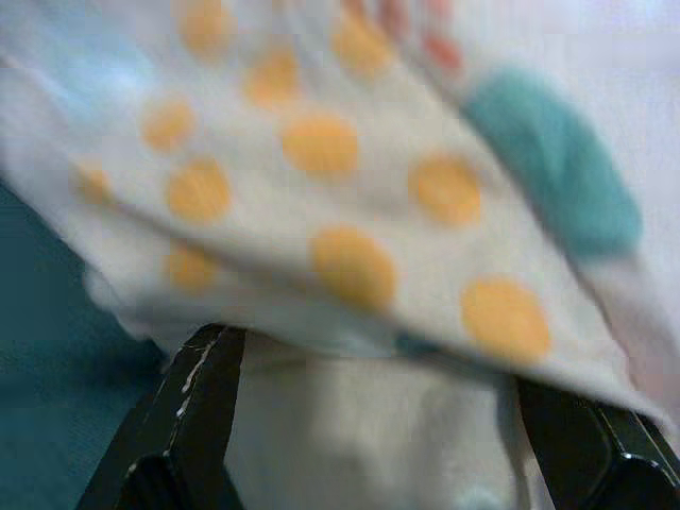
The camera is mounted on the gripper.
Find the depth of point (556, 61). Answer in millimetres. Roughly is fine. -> 75
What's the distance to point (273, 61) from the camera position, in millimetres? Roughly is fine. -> 88
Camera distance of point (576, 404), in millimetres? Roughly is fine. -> 77
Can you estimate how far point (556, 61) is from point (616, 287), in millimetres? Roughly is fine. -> 43
